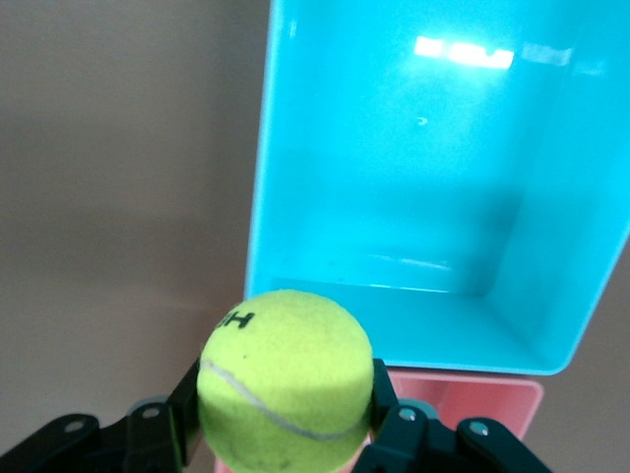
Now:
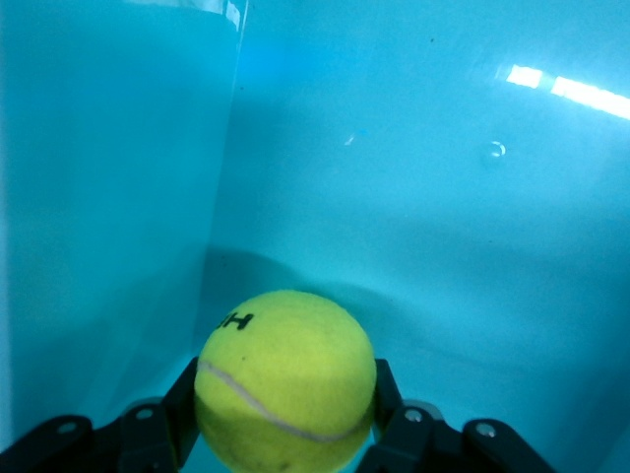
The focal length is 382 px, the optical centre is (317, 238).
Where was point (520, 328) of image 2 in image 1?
[457, 211]
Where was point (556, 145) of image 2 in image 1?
[459, 115]
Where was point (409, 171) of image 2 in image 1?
[392, 138]
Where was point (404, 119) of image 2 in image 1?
[386, 112]
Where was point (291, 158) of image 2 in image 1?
[331, 140]
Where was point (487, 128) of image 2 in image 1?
[427, 111]
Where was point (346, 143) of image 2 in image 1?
[359, 128]
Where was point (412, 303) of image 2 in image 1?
[402, 208]
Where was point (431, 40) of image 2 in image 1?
[395, 73]
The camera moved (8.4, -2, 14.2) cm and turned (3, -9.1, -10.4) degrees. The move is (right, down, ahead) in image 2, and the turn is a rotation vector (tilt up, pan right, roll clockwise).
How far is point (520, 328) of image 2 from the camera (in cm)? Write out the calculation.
In image 1: (457, 211)
Lens distortion: small
Corrected for the turn = (457, 211) rotated by (-3, 9.1, 10.4) degrees = (531, 263)
Disparity in y = 263 − 328 = -65 px
Pixels from centre = 263 − 238 = 25 px
Depth = (focal length × move down − pixels from centre × move ahead) / disparity = (382 × (-2) − 25 × 14.2) / (-65) = (-764 − 355) / (-65) = -1119 / (-65) = 17.2 cm
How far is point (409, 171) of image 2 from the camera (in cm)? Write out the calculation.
In image 1: (392, 138)
Lens distortion: small
Corrected for the turn = (392, 138) rotated by (-3, 9.1, 10.4) degrees = (472, 176)
Disparity in x = 472 − 409 = 63 px
Pixels from centre = 472 − 317 = 155 px
Depth = (focal length × move right − pixels from centre × move ahead) / disparity = (382 × 8.4 − 155 × 14.2) / 63 = (3208.8 − 2201) / 63 = 1007.8 / 63 = 16.0 cm
